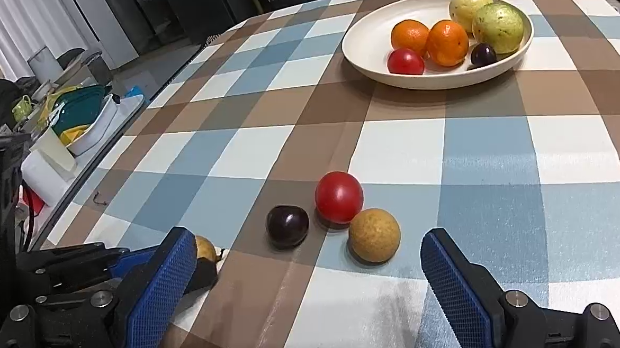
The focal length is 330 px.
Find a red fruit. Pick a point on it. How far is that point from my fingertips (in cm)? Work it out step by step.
Where the fingertips would meet: at (311, 237), depth ~ 12.9 cm
Red fruit: at (339, 195), depth ~ 18.0 cm
Forward = object depth - fingertip depth = 18.0 - 12.9 = 5.1 cm
Right of the fingertips ~ 1.6 cm
Down from the fingertips ~ -1.0 cm
Straight-line distance = sqrt(forward**2 + right**2 + down**2) = sqrt(5.1**2 + 1.6**2 + (-1.0)**2) = 5.4 cm
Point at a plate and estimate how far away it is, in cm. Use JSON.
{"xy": [366, 45], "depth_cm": 33.4}
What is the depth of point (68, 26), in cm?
252.4
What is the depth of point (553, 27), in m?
0.26
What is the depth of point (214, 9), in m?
2.08
